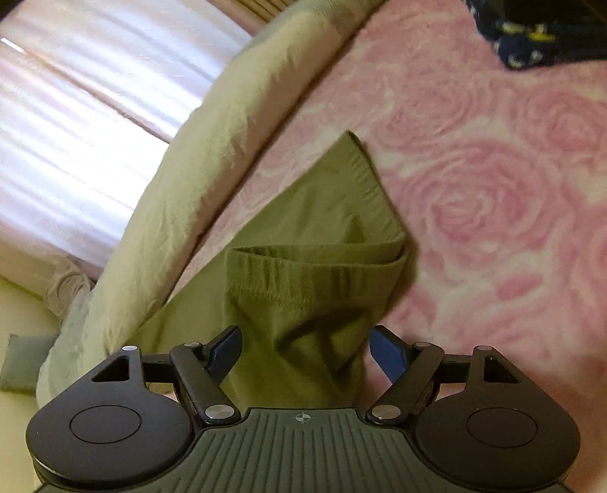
[request] Of the two, the point at 175,289 and the point at 154,121, which one is farther back?
[reply] The point at 154,121.
[request] Give me the range from the camera to the point at 306,190. Report lengths in centimeters.
[reply] ~28.1 centimetres.
[request] Is the point at 142,337 located more distant from the camera compared to the point at 394,33? (Y/N)
[reply] Y.
[request] What is the distance between the point at 394,33 and the point at 463,330, measured point to point? Report lengths in centimeters.
[reply] ~47.2 centimetres.
[request] hey which is further back, the point at 121,173 or the point at 463,330
[reply] The point at 121,173.
[request] Estimate how far the point at 154,121 lies from the point at 142,337 in the physical scene. Report lengths in centimeters.
[reply] ~129.6 centimetres.
